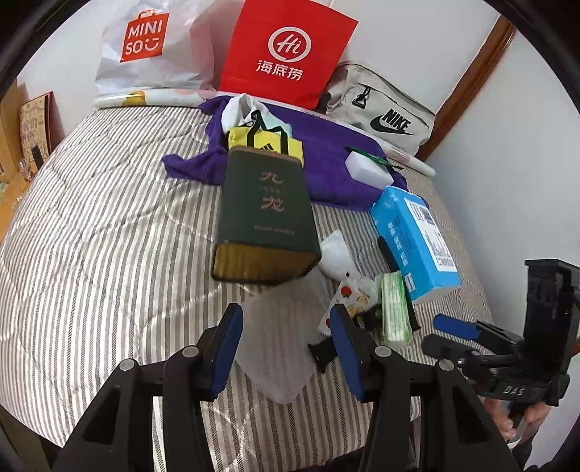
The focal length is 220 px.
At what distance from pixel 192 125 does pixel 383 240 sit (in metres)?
0.34

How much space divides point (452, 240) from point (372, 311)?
1.240 ft

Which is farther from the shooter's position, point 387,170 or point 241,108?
point 387,170

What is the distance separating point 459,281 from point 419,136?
460 millimetres

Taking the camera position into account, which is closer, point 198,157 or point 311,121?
point 198,157

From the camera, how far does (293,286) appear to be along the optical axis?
21.1 centimetres

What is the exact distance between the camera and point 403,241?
0.26m

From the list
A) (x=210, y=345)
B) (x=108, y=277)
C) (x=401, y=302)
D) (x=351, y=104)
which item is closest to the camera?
(x=210, y=345)

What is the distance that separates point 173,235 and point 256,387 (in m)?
0.16

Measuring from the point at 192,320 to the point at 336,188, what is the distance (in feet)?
0.72

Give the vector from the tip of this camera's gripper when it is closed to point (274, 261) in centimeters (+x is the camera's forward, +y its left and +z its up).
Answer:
(3.6, 0.9, 2.8)

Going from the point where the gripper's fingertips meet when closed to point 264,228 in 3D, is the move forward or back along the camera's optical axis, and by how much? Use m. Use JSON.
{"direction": "forward", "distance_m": 0.024}

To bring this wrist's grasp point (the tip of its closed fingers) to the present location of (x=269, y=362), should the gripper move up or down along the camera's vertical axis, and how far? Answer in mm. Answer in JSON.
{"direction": "down", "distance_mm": 55}

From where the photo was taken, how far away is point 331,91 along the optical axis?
418mm

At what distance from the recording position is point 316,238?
0.557 feet

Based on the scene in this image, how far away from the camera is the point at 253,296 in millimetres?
192

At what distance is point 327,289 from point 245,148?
0.16m

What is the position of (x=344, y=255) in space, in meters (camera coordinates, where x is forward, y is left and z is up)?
(0.237, -0.063, -0.004)

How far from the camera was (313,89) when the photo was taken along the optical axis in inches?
15.57

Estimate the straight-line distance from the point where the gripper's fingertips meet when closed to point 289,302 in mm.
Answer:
71

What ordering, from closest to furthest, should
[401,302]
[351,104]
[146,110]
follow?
[401,302] < [146,110] < [351,104]

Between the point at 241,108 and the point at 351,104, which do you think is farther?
the point at 351,104

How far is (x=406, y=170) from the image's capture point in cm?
52.0

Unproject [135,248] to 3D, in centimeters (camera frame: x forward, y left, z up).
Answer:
(17.3, 14.0, 0.3)

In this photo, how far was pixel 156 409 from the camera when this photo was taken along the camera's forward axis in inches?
4.48

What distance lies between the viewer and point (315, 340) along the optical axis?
190 mm

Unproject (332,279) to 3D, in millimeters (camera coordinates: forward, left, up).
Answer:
(232, -49, -29)
